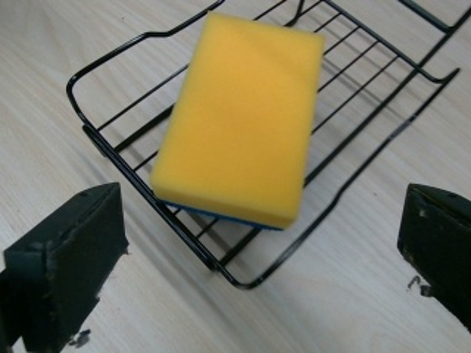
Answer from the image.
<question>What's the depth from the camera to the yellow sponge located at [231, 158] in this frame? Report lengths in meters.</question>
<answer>It's about 0.149 m away.</answer>
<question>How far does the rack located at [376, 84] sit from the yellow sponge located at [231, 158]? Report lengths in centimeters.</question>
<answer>My estimate is 17.2 cm.</answer>
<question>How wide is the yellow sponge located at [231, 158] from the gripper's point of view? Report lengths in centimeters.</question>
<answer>That'd be about 6.7 cm.</answer>
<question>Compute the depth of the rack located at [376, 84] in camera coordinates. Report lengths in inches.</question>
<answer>The rack located at [376, 84] sits about 10.1 in away.</answer>
